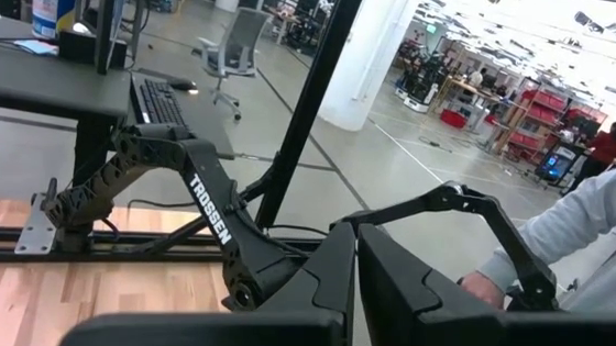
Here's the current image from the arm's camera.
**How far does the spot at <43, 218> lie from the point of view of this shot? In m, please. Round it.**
0.73m

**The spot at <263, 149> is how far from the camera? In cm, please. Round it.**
335cm

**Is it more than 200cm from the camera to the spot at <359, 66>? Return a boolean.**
true

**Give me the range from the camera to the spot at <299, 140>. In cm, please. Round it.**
74cm

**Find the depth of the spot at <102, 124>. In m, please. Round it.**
0.96m

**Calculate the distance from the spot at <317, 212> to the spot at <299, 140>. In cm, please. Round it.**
216cm

